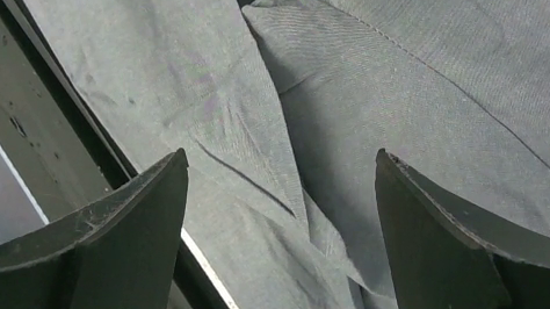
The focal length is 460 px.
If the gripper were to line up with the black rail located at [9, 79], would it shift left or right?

left

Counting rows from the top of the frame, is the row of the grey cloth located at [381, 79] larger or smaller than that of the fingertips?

smaller

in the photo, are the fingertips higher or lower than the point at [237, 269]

higher

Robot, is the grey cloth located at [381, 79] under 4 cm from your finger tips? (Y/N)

N

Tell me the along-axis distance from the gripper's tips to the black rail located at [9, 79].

20.0 cm

